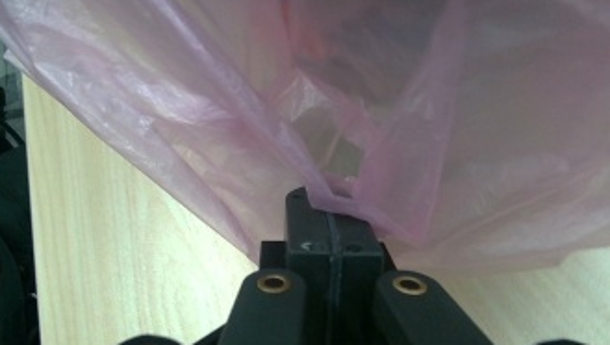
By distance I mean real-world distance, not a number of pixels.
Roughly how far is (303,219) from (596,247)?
138mm

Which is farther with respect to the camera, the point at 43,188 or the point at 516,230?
the point at 43,188

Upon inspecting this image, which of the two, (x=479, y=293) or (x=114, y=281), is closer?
(x=479, y=293)

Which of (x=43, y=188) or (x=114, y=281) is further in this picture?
(x=43, y=188)

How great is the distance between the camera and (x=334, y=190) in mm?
110

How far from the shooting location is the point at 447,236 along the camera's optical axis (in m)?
0.168

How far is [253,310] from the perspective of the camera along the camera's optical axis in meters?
0.064

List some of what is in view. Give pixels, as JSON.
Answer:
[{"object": "bag", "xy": [444, 132]}]

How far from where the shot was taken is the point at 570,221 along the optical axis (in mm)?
170

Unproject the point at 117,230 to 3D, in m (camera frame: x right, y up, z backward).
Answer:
(-0.096, -0.030, -0.199)

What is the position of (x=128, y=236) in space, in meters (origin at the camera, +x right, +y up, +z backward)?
(-0.089, -0.032, -0.197)

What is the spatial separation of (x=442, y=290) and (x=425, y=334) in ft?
0.045

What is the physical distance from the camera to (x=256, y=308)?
0.065m

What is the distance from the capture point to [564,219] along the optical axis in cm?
17.1

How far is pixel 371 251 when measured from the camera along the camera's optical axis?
3.18 inches

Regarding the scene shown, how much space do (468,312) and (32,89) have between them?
0.957 ft

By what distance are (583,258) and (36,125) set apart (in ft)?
0.983

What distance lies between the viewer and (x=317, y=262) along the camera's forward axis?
0.262ft
